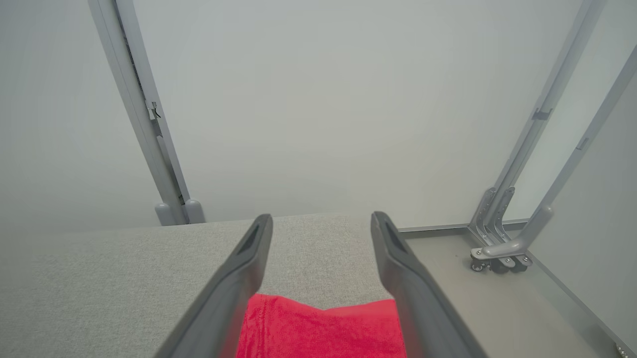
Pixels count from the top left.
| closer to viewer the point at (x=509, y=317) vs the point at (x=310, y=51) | The point at (x=310, y=51) |
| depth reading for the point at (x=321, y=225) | 42.1 centimetres |
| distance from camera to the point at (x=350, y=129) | 61.6 centimetres |
